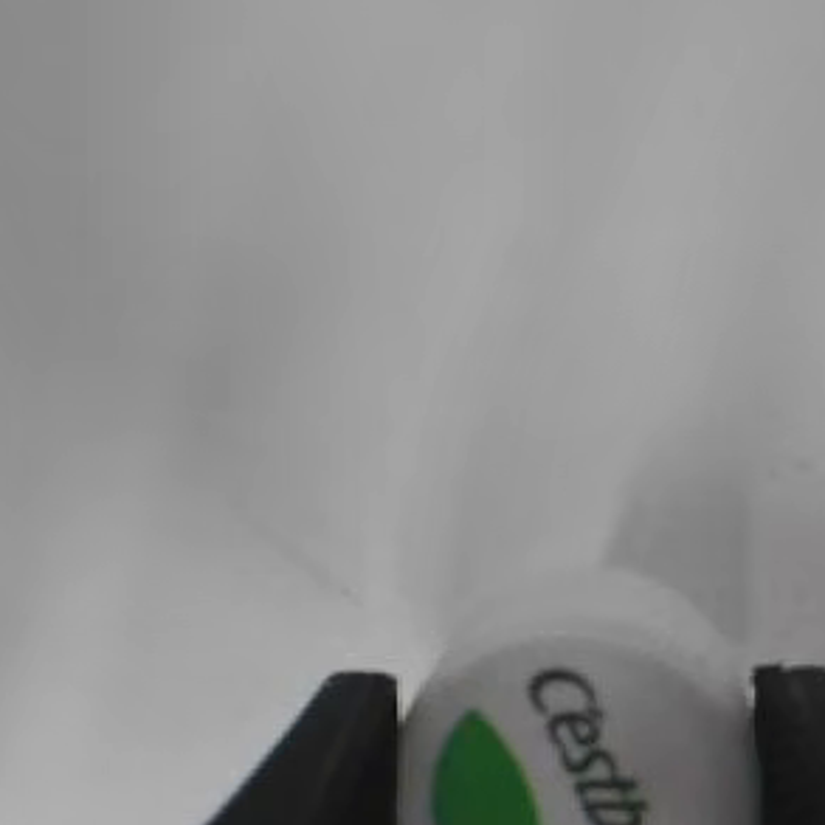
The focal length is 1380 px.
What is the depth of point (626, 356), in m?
0.124
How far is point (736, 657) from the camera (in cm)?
12.7
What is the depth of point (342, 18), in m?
0.121
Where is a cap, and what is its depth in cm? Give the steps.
Location: (572, 815)
Edge pixels: (401, 775), (756, 775)
Apparent span = 756 - 401 = 355 px
True span ~ 2.8 cm
Depth = focal length * true span / apparent span = 1380 * 2.8 / 355 = 10.9 cm
